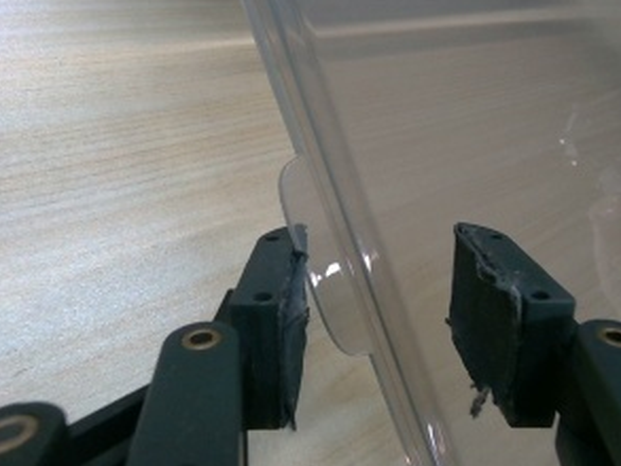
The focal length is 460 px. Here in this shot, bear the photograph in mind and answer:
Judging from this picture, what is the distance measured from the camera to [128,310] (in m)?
0.115

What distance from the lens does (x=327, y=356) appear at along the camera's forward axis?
0.404 ft

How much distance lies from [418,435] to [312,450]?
2.7cm

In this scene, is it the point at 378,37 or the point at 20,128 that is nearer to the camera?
the point at 20,128

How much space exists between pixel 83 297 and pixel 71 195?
0.028 meters

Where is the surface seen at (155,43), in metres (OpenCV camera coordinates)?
(-0.051, -0.062, 0.154)

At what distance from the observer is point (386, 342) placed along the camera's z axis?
125mm

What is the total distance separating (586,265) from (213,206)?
0.158 metres

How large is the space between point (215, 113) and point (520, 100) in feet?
0.514

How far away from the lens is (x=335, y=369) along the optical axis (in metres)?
0.126

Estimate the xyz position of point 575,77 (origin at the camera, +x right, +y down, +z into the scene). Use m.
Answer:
(0.155, -0.091, 0.257)

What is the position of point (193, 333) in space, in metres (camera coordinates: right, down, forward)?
(-0.018, 0.016, 0.073)

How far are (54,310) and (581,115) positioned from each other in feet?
0.853

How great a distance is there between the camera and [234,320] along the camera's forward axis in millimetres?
75

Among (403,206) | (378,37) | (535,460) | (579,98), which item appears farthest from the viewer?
(579,98)

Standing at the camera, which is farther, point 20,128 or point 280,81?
point 280,81

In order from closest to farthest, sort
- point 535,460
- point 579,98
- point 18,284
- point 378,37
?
point 18,284 < point 535,460 < point 378,37 < point 579,98

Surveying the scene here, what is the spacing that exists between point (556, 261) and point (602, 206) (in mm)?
57

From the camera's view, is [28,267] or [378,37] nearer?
[28,267]

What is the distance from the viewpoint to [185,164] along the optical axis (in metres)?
0.138

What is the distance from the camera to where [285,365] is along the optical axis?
0.251ft

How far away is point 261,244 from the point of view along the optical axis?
0.359 feet

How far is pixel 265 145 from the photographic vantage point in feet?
0.498
